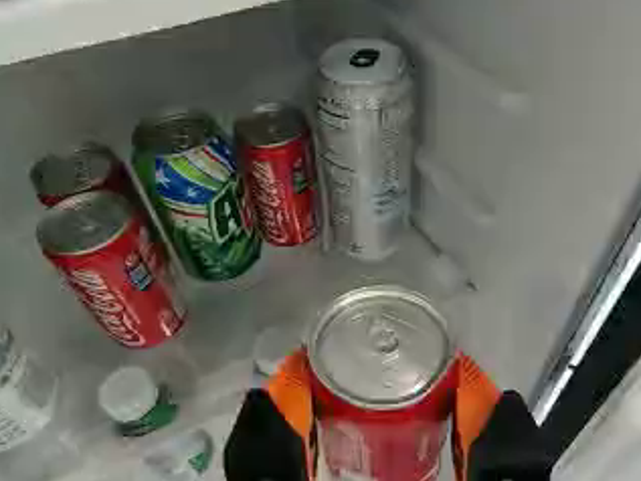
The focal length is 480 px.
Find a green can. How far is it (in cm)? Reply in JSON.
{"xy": [185, 158], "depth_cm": 30.1}
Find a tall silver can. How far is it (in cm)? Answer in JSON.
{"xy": [362, 87], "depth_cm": 29.0}
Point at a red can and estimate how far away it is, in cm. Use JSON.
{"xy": [108, 253], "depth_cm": 28.1}
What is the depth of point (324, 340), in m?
0.17
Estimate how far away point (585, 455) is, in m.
0.24
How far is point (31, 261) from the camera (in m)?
0.46
